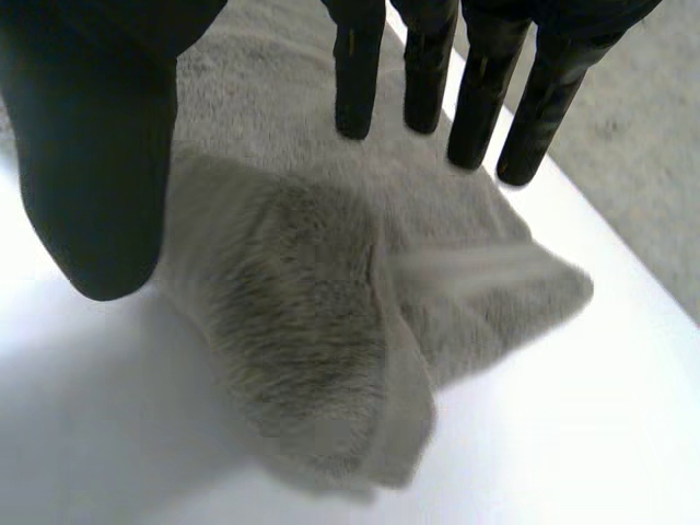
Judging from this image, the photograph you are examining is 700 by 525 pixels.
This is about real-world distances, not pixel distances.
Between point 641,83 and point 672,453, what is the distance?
1.316 feet

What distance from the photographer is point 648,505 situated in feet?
0.974

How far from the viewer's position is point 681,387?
0.398 meters

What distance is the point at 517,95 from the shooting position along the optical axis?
58.6 cm

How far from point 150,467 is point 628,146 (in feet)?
1.923

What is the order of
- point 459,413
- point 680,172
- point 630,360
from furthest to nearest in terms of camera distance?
point 680,172 > point 630,360 > point 459,413

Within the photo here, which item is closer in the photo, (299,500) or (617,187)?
(299,500)

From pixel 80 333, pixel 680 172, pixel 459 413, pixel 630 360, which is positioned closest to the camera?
pixel 80 333

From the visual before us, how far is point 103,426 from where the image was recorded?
0.632 ft

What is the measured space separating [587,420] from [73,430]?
324mm

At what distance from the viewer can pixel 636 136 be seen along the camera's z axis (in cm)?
51.0

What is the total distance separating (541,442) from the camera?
28.3 cm

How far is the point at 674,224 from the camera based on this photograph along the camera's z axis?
502 mm

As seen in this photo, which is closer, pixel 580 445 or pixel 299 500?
pixel 299 500

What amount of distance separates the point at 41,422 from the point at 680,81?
0.639m

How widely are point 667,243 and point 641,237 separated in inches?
1.07

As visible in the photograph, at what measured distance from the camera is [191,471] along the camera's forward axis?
7.83 inches

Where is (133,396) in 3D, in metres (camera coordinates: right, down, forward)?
(-0.101, 0.065, 0.203)

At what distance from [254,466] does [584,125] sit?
0.553 metres

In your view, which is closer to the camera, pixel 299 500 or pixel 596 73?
pixel 299 500

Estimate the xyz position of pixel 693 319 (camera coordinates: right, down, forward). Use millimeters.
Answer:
(410, 72, 503)

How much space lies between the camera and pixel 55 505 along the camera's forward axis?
17.3 cm

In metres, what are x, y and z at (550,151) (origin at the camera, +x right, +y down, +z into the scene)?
(0.273, -0.144, 0.572)
